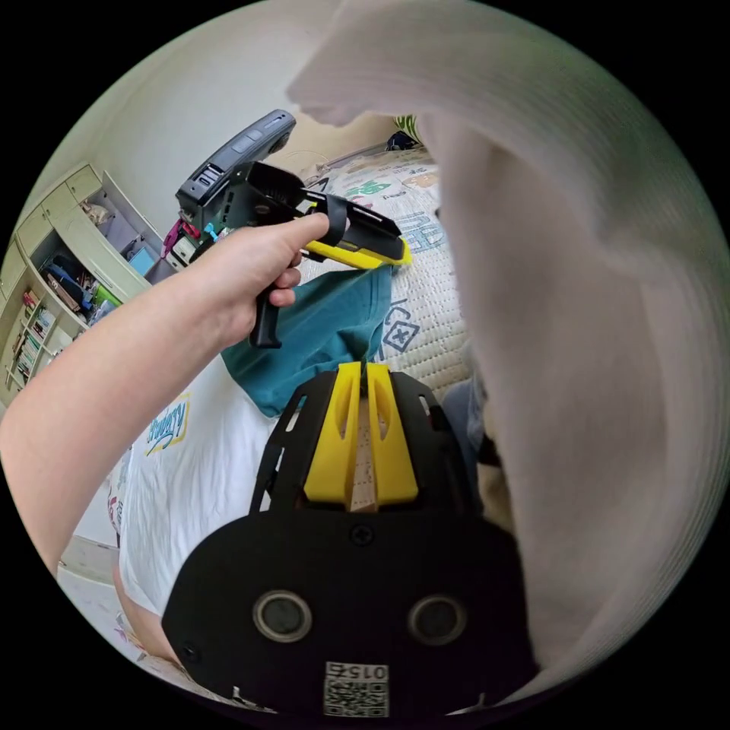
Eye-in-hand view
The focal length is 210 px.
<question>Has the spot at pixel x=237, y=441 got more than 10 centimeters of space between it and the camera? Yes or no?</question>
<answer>yes</answer>
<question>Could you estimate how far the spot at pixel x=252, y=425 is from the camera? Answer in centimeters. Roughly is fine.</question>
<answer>26</answer>
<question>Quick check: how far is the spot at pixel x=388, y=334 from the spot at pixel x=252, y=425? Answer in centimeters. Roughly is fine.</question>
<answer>22</answer>
